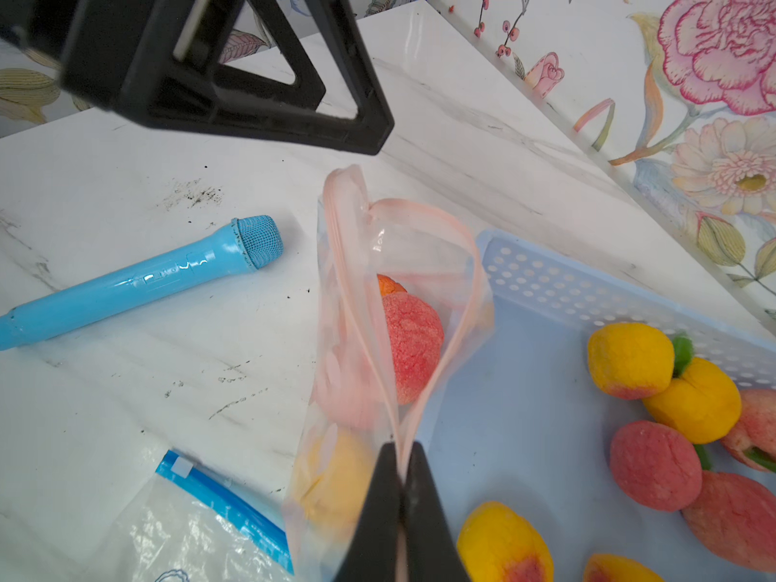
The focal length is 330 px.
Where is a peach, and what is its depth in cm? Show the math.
Pixel: (737, 518)
Opposite edges: (726, 559), (766, 489)
Size in the image = √((766 − 726)² + (559 − 489)²) = 81 px
Actual size ≈ 5.7 cm
Distance from the camera = focal length × actual size ÷ size in the image = 330 × 5.7 ÷ 81 = 23.2 cm
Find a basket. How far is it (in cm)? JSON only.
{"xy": [521, 423], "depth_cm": 29.1}
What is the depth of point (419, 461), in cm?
8.3
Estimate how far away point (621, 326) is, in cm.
28.8
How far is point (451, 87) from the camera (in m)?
0.463
